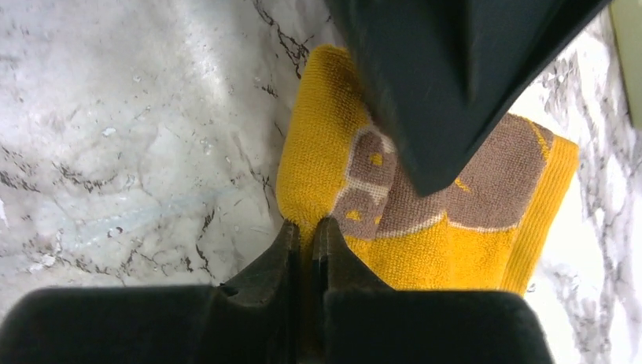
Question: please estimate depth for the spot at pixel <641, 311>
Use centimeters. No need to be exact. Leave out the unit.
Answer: 27

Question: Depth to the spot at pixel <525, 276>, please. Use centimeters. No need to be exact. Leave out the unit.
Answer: 18

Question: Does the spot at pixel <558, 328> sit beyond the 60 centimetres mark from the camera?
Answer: No.

